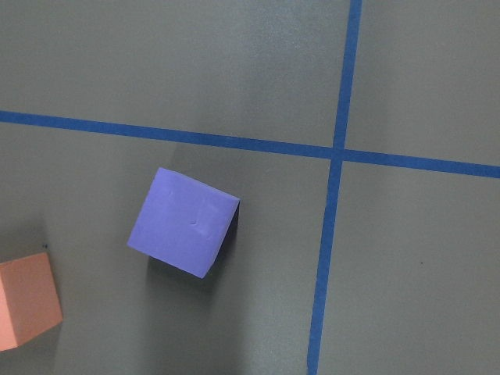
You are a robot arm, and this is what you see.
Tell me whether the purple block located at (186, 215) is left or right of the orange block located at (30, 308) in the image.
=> right
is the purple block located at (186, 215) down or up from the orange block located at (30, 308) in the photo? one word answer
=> up
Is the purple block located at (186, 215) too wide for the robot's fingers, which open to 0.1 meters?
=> no
